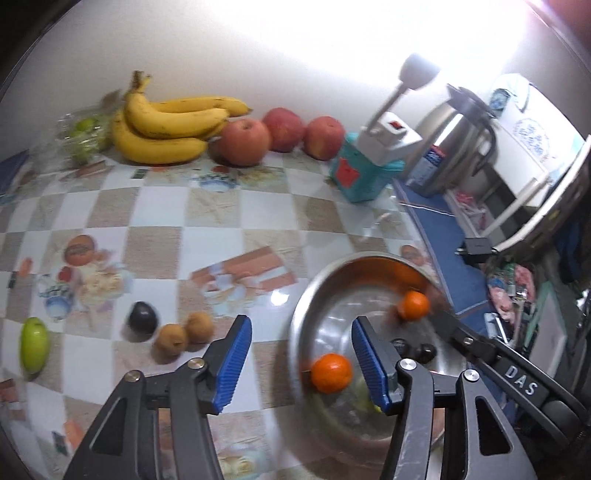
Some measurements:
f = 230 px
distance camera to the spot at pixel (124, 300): 6 in.
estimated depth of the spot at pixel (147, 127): 8 in.
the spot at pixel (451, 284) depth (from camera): 13 in.
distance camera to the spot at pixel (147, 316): 6 in.
